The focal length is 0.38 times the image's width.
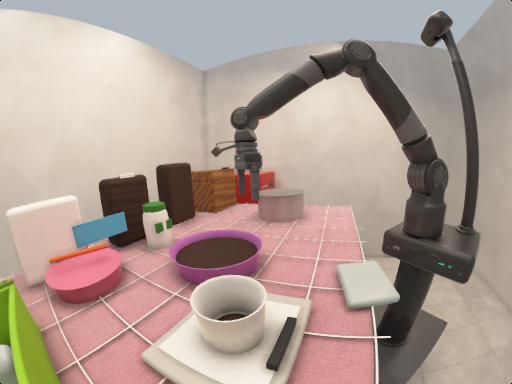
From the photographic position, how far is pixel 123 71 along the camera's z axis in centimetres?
118.5

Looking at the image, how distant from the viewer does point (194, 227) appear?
3.066 feet

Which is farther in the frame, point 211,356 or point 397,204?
point 397,204

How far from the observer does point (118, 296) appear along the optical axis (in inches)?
14.30

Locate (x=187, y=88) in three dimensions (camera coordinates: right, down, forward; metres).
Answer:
(-0.828, -1.250, 1.991)

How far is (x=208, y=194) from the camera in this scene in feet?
4.024

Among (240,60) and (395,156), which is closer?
(395,156)

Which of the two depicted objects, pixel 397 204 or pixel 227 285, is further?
pixel 397 204

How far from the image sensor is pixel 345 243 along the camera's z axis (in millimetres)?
651

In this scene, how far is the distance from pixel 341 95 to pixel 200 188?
1611mm

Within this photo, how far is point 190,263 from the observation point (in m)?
0.501

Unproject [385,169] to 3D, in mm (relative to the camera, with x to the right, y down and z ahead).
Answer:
(1281, -223, 1597)

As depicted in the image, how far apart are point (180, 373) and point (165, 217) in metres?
0.606

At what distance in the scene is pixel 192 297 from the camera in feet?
0.835

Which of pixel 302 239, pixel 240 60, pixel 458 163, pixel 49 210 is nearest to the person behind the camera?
pixel 49 210

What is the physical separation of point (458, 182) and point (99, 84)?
351.6 cm

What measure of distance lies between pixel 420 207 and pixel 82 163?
1.862m

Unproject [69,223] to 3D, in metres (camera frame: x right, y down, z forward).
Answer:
(-0.635, 0.107, 0.429)

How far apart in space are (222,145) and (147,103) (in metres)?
1.032

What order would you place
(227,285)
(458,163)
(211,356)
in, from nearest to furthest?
(211,356), (227,285), (458,163)

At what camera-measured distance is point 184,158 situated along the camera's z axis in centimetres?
205.3

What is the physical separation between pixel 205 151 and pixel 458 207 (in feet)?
10.364

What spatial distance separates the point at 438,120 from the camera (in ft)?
4.083
